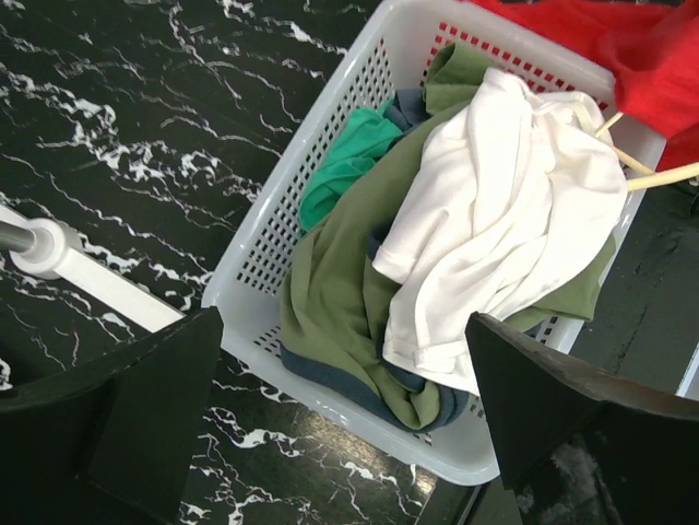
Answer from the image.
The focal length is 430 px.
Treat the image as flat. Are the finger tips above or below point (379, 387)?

above

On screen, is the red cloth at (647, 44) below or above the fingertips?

above

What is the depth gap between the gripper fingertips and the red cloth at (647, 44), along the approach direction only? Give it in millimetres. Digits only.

284

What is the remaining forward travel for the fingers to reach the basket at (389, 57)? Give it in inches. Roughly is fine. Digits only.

13

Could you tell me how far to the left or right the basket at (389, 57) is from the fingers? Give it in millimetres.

right 36

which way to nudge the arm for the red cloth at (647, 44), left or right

right

